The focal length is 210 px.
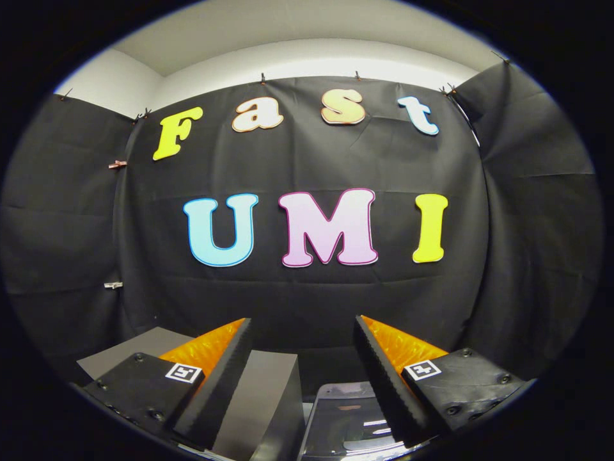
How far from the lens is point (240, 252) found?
774 millimetres

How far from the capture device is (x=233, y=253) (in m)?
0.78

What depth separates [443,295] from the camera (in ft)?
2.47

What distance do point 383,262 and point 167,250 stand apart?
917 millimetres

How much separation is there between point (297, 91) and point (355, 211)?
697mm

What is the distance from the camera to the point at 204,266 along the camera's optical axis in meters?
0.78

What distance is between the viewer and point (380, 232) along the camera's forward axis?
76.2cm

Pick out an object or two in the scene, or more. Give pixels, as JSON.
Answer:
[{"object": "plain grey box", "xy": [267, 396]}]

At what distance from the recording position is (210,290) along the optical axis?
77.6 centimetres

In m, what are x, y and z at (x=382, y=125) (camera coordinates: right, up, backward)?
(0.329, 0.531, -0.769)

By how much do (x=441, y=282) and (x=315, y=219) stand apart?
633 millimetres

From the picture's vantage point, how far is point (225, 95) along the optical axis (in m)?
0.80

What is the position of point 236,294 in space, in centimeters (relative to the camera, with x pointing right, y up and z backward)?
(-28.4, -29.4, -77.2)

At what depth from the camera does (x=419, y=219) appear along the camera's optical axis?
2.494 ft

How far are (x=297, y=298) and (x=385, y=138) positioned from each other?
83.3 centimetres
